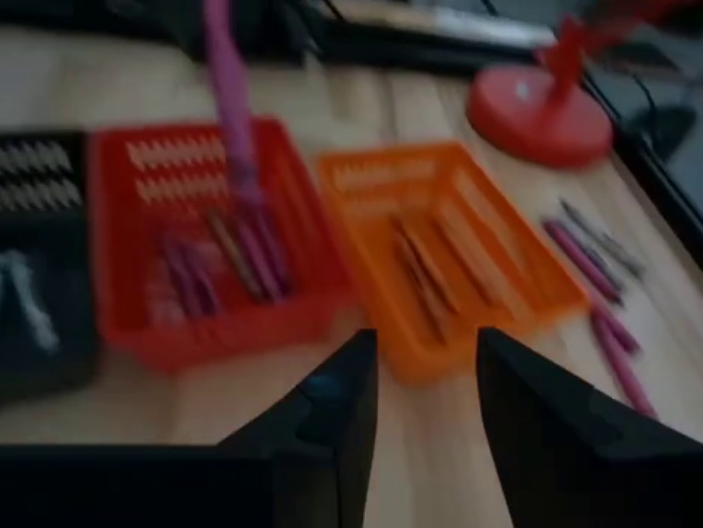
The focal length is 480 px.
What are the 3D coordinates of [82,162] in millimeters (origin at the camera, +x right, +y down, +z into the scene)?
(-159, -60, 291)

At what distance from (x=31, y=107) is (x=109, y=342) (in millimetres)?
274

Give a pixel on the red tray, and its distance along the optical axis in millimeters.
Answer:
[173, 336], 211 millimeters

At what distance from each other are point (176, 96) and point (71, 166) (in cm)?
15.1

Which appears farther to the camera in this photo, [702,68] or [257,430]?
[702,68]

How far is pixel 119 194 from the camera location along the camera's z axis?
0.281 metres

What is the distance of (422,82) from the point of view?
495mm

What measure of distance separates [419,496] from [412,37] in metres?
0.468

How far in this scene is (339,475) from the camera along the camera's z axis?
61 mm

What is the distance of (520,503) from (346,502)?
0.032m

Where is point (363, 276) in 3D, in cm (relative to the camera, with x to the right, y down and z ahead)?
(0.7, 0.7, 25.3)

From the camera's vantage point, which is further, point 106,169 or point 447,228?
point 447,228

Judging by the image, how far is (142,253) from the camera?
0.949ft

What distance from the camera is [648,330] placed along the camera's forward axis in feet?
1.031

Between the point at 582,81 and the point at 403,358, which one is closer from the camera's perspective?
the point at 403,358

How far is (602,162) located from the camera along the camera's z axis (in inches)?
17.61

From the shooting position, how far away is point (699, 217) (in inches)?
14.92

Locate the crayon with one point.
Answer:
(229, 103)

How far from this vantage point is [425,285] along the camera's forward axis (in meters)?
0.300
